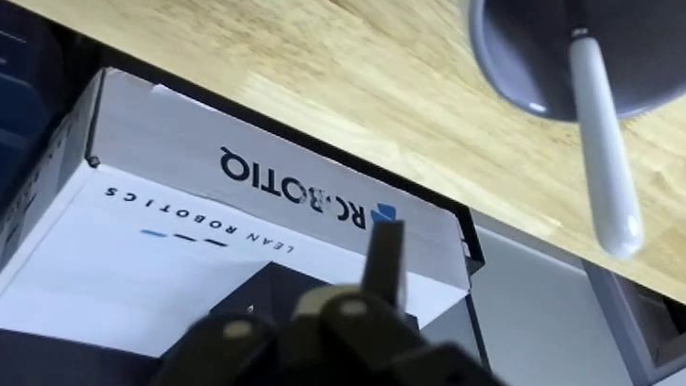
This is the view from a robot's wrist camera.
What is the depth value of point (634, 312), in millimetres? ~689 millimetres
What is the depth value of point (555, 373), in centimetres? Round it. ~139 centimetres
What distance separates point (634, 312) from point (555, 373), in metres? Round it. ~0.76 metres
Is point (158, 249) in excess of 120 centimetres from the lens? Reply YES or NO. NO
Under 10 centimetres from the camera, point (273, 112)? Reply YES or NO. NO
